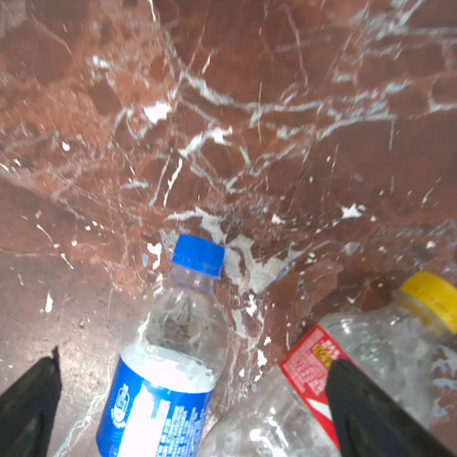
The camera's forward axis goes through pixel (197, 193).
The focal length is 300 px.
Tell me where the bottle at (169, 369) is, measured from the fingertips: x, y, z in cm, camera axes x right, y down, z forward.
(-0.9, 3.1, 6.0)

